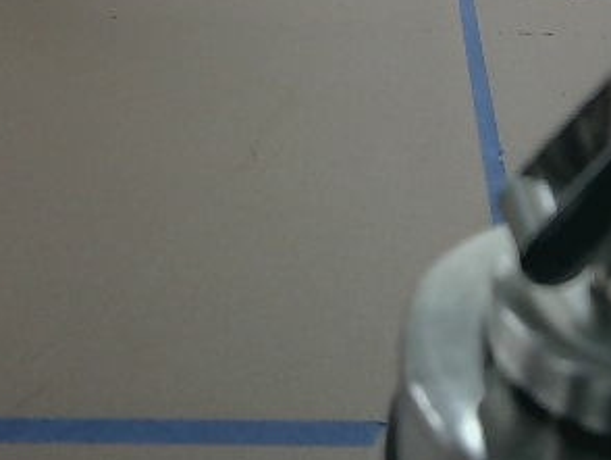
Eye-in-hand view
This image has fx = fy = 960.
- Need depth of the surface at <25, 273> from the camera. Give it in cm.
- Approximately 38.1 cm
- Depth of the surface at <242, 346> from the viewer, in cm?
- Approximately 34.6 cm
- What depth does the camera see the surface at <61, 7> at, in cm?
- Approximately 59.1 cm
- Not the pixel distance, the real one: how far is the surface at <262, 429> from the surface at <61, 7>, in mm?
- Approximately 364 mm
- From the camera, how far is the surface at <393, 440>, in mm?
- Approximately 130 mm
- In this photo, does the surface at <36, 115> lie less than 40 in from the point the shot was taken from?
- Yes
